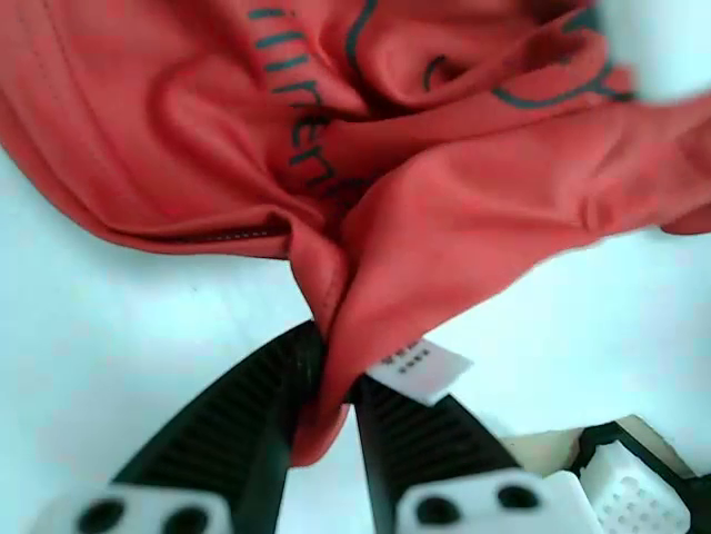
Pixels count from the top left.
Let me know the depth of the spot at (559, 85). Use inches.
about 6in
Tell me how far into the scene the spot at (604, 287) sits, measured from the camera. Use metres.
about 0.19m
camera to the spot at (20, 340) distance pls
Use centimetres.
about 19cm
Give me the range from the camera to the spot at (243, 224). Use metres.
about 0.15m
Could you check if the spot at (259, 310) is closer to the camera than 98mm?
no
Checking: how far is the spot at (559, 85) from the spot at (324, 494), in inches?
about 8in
